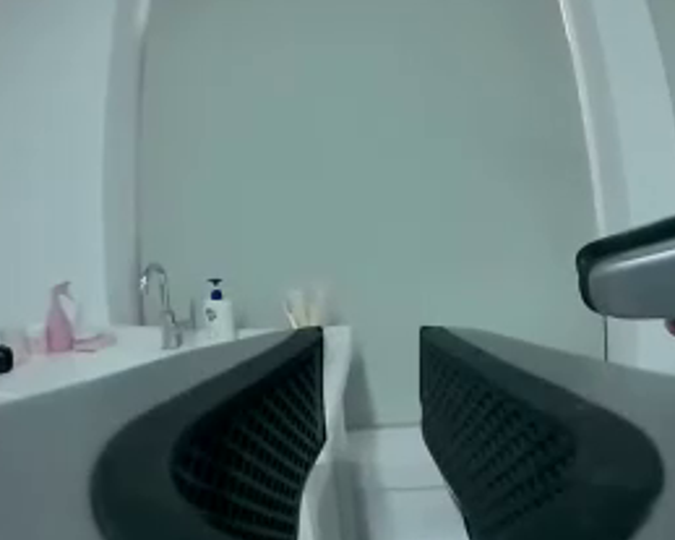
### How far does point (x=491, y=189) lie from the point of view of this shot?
114 cm

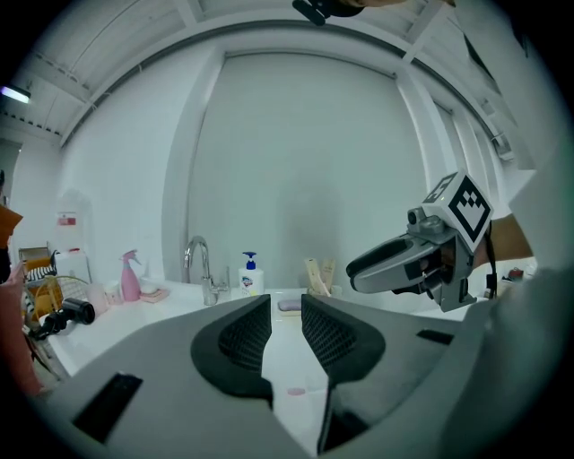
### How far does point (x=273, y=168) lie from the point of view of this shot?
64 cm

